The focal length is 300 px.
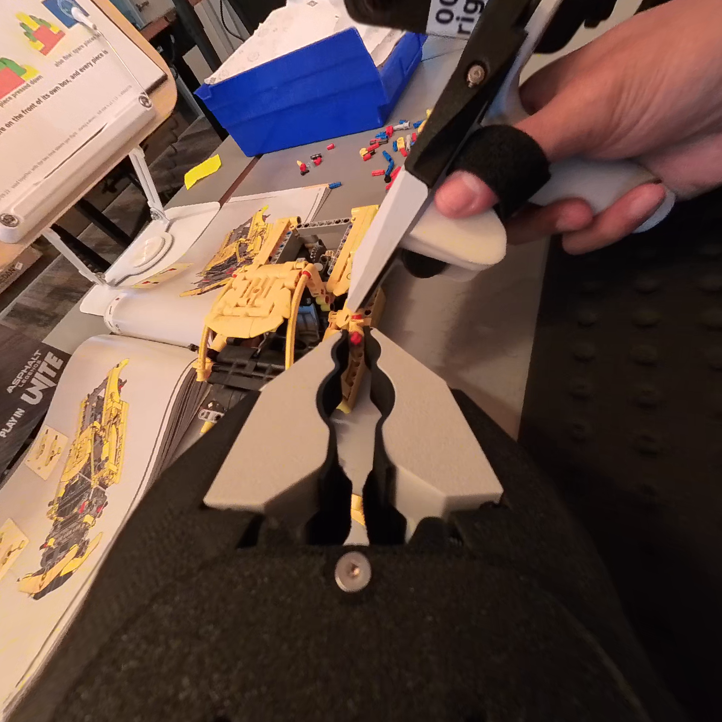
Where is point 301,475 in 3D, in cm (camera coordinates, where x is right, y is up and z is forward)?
(-1.4, -2.6, 6.9)

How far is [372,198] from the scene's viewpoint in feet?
1.086

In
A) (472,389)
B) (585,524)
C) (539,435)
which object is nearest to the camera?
(585,524)

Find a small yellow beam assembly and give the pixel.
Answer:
(352,371)

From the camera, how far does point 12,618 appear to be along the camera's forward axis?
0.717 ft

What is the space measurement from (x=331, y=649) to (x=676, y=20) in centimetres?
20.1

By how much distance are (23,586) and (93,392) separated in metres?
0.154

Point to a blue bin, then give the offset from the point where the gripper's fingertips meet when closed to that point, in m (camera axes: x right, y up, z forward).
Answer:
[304, 90], offset (-0.073, 0.335, 0.238)

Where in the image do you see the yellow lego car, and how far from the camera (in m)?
(254,301), 0.199 m

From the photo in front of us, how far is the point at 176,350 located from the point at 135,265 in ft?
0.829

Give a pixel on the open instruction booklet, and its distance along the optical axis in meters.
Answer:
(90, 430), 0.280 meters

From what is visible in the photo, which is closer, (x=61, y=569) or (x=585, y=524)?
(x=585, y=524)

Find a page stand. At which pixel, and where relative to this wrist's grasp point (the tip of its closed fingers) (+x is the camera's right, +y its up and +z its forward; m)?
(83, 167), offset (-0.276, 0.178, 0.149)

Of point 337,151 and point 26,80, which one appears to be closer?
point 26,80

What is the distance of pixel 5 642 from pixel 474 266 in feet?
1.276

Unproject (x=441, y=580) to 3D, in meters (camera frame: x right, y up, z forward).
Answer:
(0.013, -0.035, 0.049)

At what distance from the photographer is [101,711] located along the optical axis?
37 mm

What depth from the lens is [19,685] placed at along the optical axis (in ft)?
0.611

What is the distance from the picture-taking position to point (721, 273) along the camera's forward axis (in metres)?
0.146

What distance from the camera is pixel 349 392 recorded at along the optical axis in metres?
0.204

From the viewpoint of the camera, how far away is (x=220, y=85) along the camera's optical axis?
1.380 feet

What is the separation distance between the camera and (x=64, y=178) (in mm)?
291
